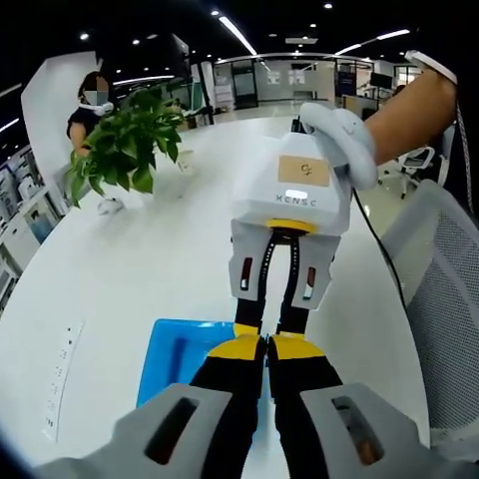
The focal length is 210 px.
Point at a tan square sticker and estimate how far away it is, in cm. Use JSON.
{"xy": [301, 170], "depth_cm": 10.0}
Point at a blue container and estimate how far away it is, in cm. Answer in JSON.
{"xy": [182, 343], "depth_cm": 25.5}
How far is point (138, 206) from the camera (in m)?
0.57
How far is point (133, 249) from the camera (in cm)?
42.1
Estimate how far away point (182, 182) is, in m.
0.66
